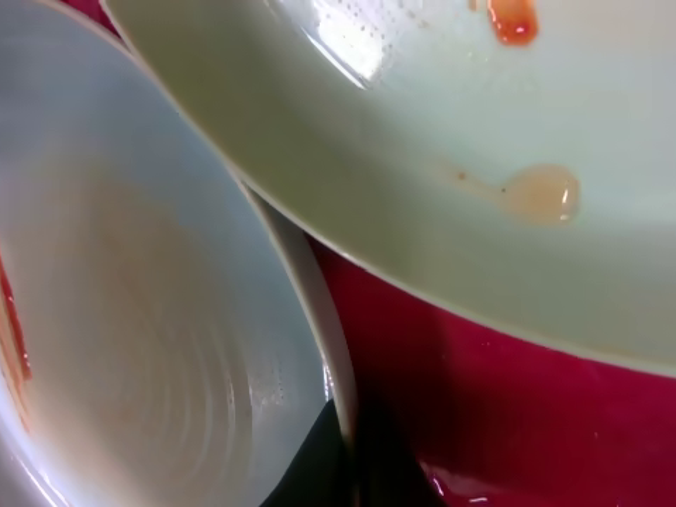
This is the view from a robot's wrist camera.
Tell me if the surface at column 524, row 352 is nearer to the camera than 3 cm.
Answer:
nope
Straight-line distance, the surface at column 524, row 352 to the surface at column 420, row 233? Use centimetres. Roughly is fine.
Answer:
About 3 cm.
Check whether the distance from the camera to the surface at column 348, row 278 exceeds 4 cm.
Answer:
yep
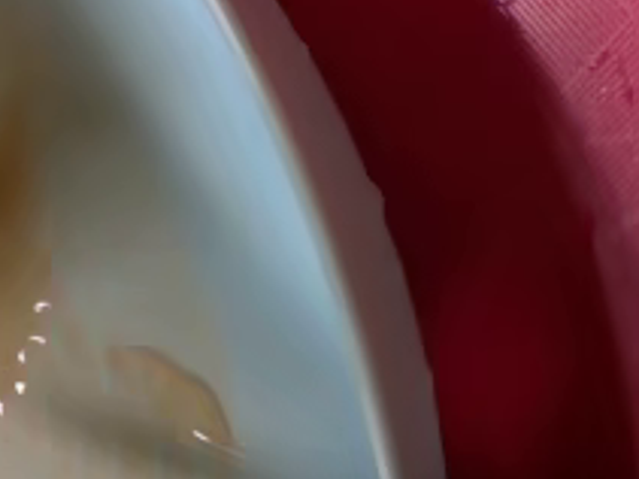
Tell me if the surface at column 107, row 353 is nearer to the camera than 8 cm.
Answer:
nope
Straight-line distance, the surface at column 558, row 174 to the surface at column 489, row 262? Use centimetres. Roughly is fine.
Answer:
About 1 cm.
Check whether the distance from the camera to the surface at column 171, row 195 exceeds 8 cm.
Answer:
yep
